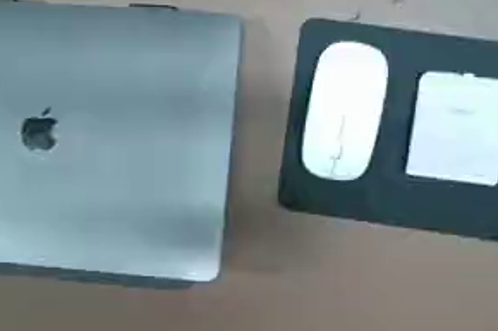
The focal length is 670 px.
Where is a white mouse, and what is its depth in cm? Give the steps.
Location: (352, 71)
Edges: (332, 178), (357, 43)
Span in pixels = sqrt((357 - 332)^2 + (178 - 43)^2) = 137 px
Real span ≈ 11.0 cm
Depth = focal length * real span / span in pixels = 670 * 11.0 / 137 = 53.8 cm
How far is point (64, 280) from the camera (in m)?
0.61
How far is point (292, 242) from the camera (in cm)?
58.1
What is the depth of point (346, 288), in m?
0.58
